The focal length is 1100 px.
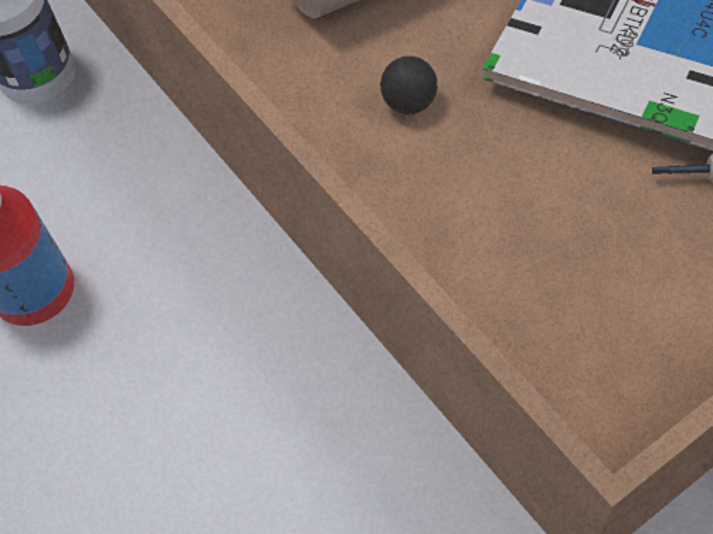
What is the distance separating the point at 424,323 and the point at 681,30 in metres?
0.301

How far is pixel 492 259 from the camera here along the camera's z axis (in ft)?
2.204

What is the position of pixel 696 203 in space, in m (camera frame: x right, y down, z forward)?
(0.213, -0.040, 0.682)

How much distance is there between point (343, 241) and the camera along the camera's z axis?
59.2 centimetres

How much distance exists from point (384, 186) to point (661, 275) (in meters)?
0.182

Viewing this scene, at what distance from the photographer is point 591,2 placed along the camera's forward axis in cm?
73.6

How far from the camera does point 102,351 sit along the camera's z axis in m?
0.663

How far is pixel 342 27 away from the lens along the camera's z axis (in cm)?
77.3

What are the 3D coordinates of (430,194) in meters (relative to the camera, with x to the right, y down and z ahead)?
(0.047, -0.046, 0.699)

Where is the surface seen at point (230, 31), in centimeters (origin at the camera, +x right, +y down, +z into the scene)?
(-8.8, -16.4, 77.8)

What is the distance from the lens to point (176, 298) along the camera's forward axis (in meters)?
0.678

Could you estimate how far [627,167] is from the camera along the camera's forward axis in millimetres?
698

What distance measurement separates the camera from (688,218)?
0.676 m

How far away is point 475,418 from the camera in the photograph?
57.4 centimetres
